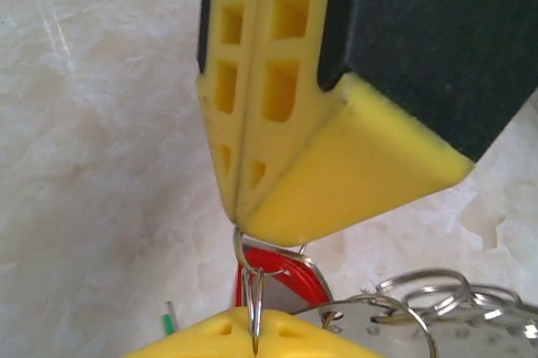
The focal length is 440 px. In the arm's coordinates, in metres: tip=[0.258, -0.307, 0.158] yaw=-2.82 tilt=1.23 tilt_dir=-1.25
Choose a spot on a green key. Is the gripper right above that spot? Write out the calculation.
Green key: pixel (171, 319)
Where the gripper would land: below the picture
Offset right in the picture ~ -0.046 m
Offset up in the picture ~ 0.070 m
Picture right, in the arm's axes = (cos(yaw), sin(yaw)) = (cos(-2.82), sin(-2.82)) = (-0.949, -0.316)
Picture up, in the arm's axes = (-sin(yaw), cos(yaw)) = (0.316, -0.949)
Move = offset right * picture right + offset up * picture up = -0.046 * (-0.949, -0.316) + 0.070 * (0.316, -0.949) = (0.066, -0.052) m
Goal = tip + move = (0.258, -0.307) + (0.066, -0.052) = (0.324, -0.359) m
Distance to move = sqrt(0.066**2 + (-0.052)**2) = 0.084 m
Lined up (within 0.02 m)? 0.084 >= 0.02, so no
